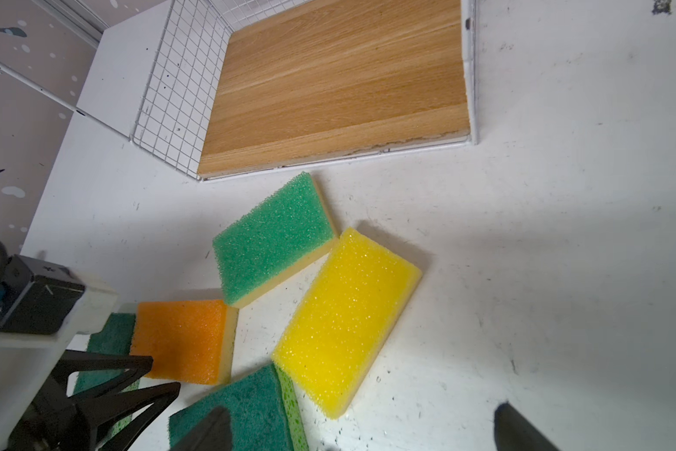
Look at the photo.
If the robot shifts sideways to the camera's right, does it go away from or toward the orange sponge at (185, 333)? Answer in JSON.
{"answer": "away from"}

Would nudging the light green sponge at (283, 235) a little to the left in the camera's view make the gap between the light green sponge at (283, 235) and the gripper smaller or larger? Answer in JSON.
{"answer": "larger"}

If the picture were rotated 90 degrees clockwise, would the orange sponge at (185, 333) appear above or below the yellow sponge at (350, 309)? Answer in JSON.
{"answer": "above"}

